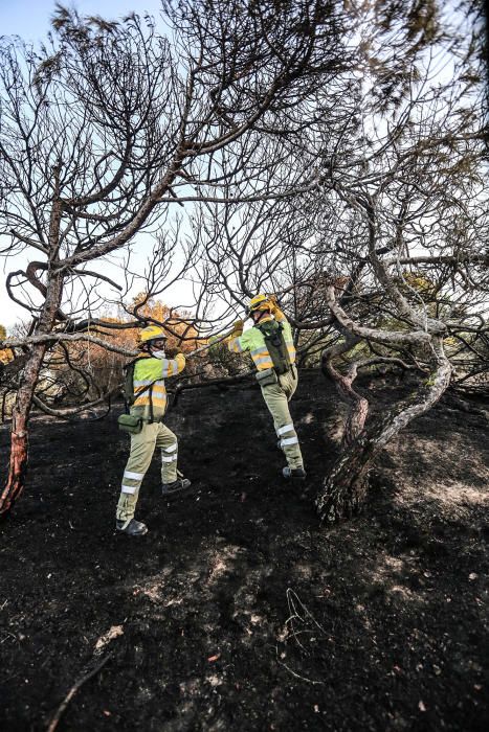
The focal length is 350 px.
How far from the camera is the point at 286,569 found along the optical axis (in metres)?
2.88

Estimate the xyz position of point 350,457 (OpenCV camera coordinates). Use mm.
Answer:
(1030, 892, 3410)

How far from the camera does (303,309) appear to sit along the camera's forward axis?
6.44m

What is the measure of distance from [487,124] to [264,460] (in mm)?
3994

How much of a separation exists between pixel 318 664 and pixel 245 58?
15.0 ft

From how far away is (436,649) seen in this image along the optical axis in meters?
2.14

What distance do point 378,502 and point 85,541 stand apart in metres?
2.94

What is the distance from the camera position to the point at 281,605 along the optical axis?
2.54 meters

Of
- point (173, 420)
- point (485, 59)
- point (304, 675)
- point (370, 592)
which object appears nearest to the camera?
point (485, 59)

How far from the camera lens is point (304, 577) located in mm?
2781

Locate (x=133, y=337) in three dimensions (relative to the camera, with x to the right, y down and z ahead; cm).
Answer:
(-503, -130, 1587)

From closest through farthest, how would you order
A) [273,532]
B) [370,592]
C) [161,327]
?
[370,592] < [273,532] < [161,327]

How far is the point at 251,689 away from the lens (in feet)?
6.61

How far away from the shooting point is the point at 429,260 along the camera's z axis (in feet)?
14.5

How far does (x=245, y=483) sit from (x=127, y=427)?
1580 mm

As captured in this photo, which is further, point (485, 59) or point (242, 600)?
point (242, 600)

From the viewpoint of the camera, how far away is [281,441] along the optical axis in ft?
13.6

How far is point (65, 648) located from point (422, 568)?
2649 millimetres

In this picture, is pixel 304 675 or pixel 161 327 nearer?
pixel 304 675

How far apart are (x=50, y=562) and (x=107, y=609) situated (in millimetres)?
895

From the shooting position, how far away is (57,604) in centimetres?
266

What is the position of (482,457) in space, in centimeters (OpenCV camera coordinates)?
(303, 117, 447)

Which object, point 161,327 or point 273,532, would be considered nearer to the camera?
point 273,532
